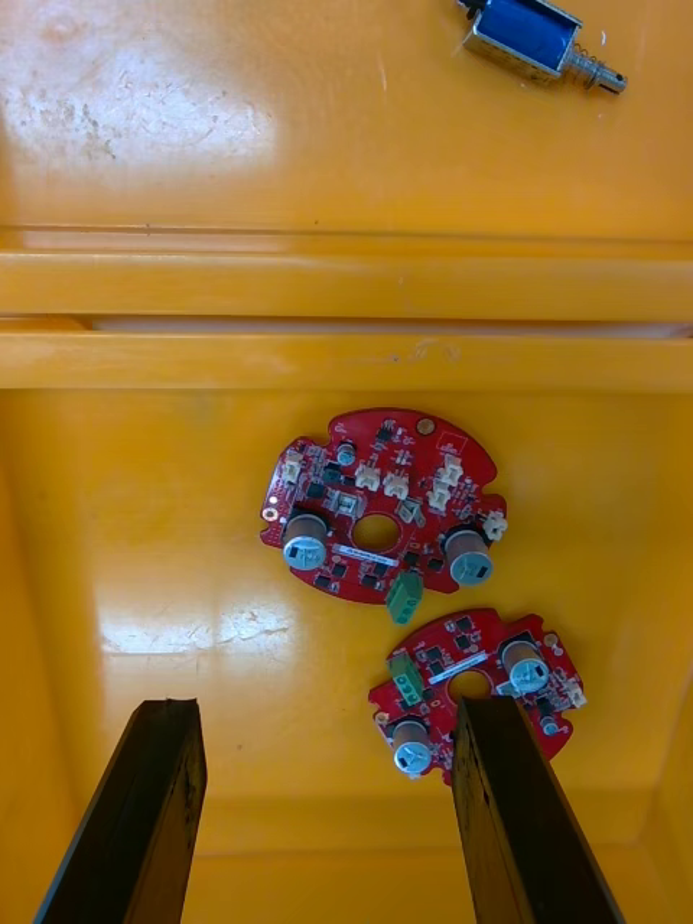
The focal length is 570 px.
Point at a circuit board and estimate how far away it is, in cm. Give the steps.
Position in the image: (426, 477)
Edge pixels: (263, 506), (504, 506)
Apparent span = 504 - 263 = 241 px
Physical span ≈ 9.3 cm
Depth = focal length · physical span / apparent span = 570 · 9.3 / 241 = 22.0 cm
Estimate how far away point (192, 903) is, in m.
0.287
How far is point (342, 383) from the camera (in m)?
0.146
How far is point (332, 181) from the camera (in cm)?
18.8
